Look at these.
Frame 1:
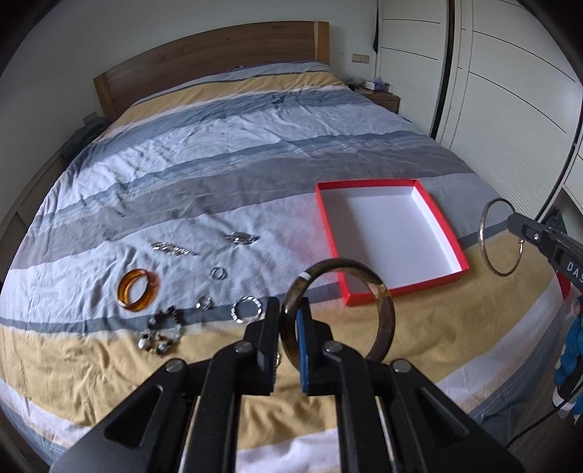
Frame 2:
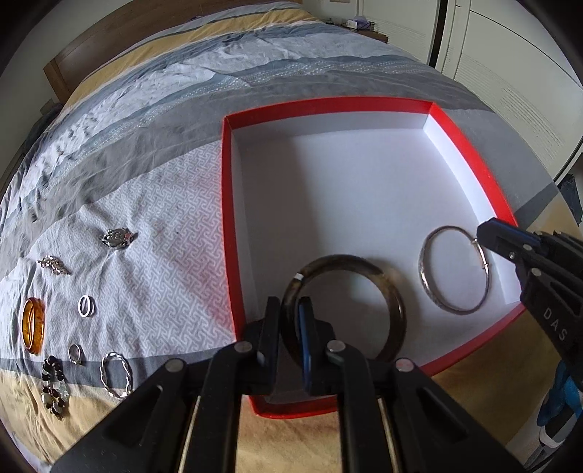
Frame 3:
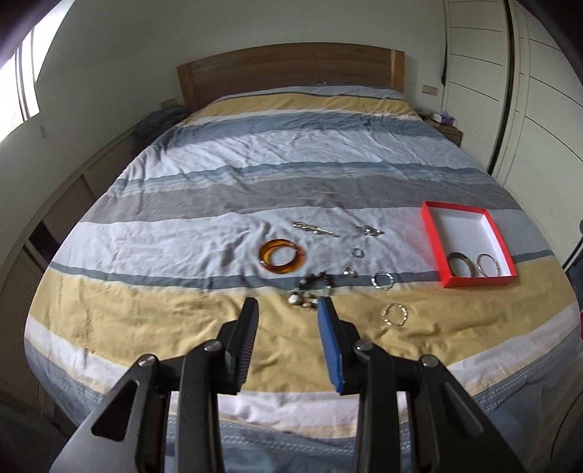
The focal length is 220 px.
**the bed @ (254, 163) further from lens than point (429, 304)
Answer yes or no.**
Yes

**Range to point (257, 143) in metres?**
Approx. 0.830 metres

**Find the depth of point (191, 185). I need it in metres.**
Approx. 0.640 metres

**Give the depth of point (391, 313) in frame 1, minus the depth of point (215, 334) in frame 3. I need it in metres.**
-0.182 metres

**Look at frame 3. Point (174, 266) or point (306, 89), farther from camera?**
Point (306, 89)

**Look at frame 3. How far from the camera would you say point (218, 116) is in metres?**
Approx. 1.208 metres

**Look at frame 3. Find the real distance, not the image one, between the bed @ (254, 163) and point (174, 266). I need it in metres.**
Approx. 0.437 metres

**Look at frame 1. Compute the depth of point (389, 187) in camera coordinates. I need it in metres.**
Approx. 0.380 metres

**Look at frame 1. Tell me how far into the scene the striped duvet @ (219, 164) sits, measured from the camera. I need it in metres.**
Approx. 0.517 metres

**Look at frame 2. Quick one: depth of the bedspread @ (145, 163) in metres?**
Approx. 0.206 metres

